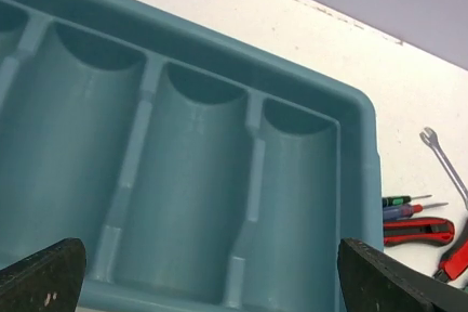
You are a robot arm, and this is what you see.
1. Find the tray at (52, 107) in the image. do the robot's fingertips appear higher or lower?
lower
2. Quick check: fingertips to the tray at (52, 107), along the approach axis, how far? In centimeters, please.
25.4 centimeters
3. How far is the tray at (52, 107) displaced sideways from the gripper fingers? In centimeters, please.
left 16.8 centimeters
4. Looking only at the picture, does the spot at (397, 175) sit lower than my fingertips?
no
